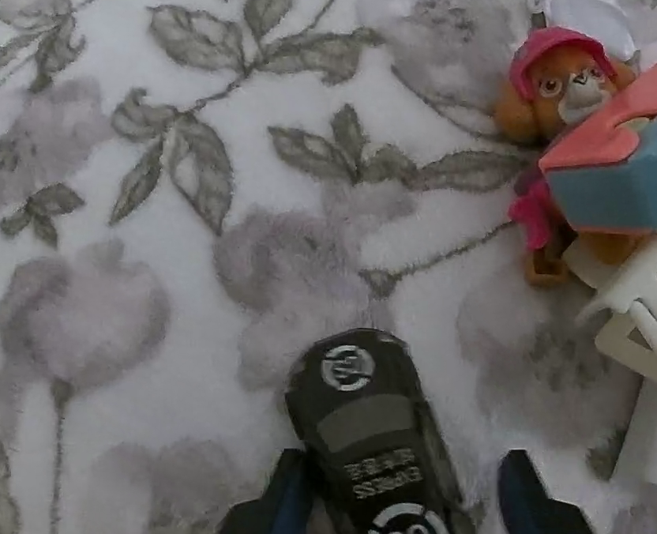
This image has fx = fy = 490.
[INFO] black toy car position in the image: <384, 475>
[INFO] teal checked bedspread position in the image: Not visible.
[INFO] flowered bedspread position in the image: <88, 191>
